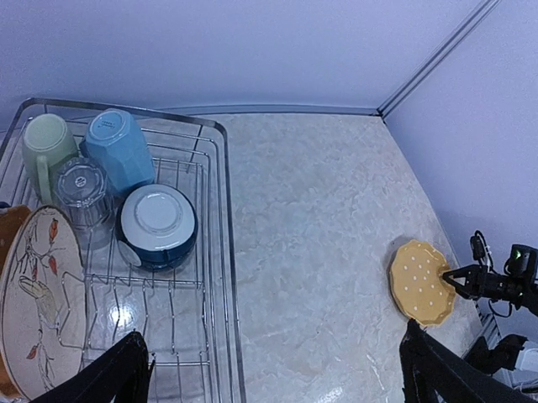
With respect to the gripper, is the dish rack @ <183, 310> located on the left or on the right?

left

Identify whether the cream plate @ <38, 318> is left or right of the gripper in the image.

left

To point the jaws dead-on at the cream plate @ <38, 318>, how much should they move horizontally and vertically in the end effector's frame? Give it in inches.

left by 8.6, then down by 4.0

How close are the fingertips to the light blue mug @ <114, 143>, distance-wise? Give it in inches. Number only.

11.7

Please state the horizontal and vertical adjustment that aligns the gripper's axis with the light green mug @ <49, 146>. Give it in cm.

left by 25.2, then up by 2.5

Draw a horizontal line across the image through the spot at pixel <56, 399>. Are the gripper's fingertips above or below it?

above

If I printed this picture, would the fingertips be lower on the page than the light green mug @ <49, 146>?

yes

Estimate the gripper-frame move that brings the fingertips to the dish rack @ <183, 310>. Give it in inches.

left by 4.7, then down by 8.4, then forward by 8.4

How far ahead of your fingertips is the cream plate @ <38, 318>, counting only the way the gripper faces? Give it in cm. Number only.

7.5

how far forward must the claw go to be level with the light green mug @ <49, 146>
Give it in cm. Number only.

21.0

